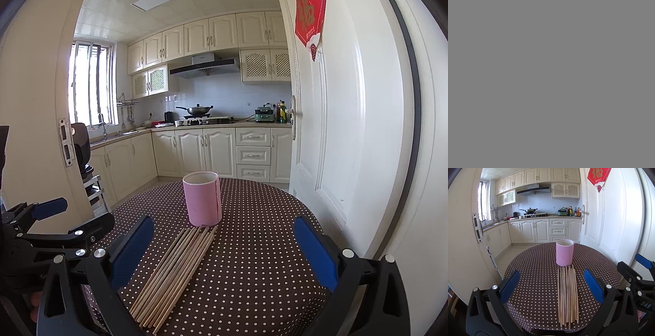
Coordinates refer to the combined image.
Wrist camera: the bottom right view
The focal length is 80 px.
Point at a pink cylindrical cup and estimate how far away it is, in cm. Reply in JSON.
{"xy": [564, 254], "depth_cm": 34.6}
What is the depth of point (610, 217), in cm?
42.5
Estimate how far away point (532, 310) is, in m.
0.182
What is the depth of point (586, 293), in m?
0.229
